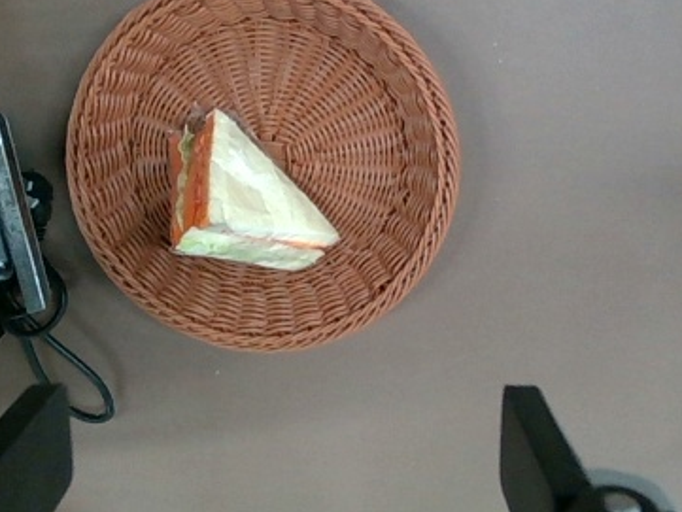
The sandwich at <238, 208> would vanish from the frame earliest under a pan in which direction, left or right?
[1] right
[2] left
[1]

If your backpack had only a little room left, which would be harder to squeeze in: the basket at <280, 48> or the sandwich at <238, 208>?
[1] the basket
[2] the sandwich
[1]

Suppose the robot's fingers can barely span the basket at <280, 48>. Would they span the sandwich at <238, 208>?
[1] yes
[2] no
[1]

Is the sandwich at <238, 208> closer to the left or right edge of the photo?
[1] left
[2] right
[1]

